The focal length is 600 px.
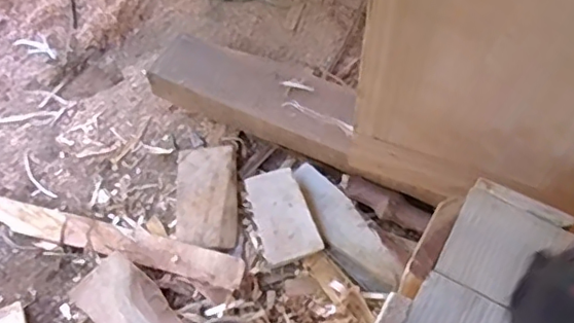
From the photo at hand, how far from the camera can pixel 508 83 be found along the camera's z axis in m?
0.649

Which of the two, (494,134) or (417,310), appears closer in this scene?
(417,310)

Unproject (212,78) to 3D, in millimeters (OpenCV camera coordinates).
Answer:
(-121, -135, 993)

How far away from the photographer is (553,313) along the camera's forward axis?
1.295 feet

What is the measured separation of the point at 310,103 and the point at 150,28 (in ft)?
1.535

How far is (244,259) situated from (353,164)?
0.717ft

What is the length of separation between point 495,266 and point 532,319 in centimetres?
8.4

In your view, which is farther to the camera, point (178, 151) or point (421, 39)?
point (178, 151)

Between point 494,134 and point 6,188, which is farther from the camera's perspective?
point 6,188

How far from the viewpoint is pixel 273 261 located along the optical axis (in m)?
0.885

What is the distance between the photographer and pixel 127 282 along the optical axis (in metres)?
0.847

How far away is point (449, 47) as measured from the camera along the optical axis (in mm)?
643

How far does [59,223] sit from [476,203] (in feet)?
2.293

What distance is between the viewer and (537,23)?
568 mm

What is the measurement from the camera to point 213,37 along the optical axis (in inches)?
46.27

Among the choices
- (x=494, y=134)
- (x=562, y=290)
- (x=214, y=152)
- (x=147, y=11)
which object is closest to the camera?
(x=562, y=290)

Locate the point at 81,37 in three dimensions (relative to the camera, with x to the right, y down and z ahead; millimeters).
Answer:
(-421, -255, 1274)

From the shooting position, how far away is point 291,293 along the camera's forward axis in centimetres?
87.4

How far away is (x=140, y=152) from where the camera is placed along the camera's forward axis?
3.410 feet

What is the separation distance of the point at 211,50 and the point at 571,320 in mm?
768

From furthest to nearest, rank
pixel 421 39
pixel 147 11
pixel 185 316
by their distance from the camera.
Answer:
pixel 147 11 → pixel 185 316 → pixel 421 39

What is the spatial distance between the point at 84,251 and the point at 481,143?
60.4 cm

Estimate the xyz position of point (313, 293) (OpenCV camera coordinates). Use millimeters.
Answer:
(39, 194, 871)
